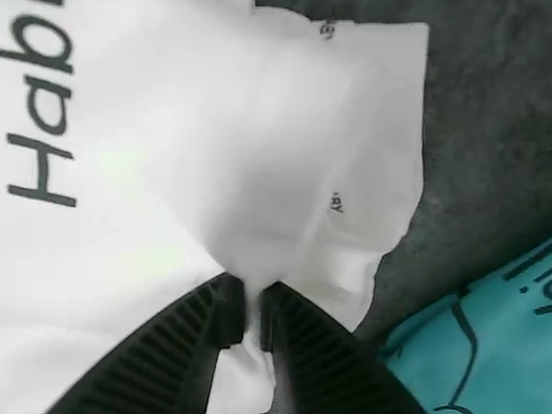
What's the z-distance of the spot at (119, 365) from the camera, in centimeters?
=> ~9.2 centimeters
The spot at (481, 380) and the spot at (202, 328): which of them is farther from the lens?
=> the spot at (481, 380)
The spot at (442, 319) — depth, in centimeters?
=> ~15.9 centimeters
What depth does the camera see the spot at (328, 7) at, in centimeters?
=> ~12.9 centimeters
